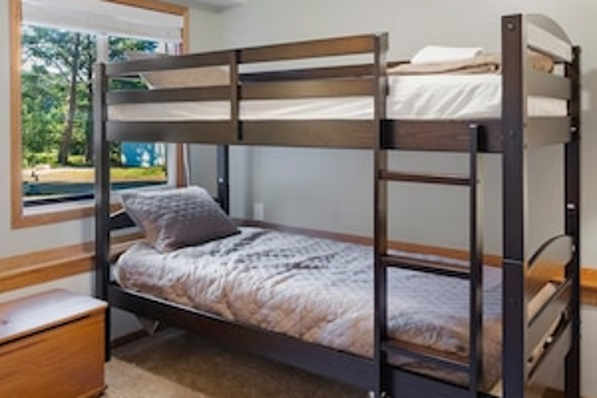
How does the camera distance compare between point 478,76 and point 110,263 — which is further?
point 110,263

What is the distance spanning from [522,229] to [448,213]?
54.2 inches

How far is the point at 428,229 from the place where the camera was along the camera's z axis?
3392mm

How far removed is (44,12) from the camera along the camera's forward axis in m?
2.88

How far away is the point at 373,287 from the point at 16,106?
2008 millimetres

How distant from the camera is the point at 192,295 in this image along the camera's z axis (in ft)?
9.10

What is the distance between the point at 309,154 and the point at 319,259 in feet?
3.17

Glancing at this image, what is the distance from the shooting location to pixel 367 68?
2.18 metres

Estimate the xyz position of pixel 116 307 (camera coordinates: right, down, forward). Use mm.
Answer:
(-1029, 600, 3102)

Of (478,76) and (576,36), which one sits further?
(576,36)

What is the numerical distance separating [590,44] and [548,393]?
169 cm

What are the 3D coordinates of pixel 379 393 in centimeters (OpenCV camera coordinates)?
(27, 69, 224)

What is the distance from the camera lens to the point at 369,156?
352cm

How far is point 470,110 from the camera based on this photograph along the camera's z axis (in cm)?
203

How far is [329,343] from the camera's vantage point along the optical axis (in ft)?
7.81

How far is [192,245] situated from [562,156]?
1944 mm

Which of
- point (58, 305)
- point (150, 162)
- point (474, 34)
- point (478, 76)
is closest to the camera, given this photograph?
point (478, 76)

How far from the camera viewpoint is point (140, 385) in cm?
291

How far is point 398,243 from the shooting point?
3.47m

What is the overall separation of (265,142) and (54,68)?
158cm

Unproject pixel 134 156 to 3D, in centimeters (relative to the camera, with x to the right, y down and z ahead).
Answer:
(-115, -30, 375)

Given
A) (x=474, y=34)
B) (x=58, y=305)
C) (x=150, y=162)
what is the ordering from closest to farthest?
1. (x=58, y=305)
2. (x=474, y=34)
3. (x=150, y=162)
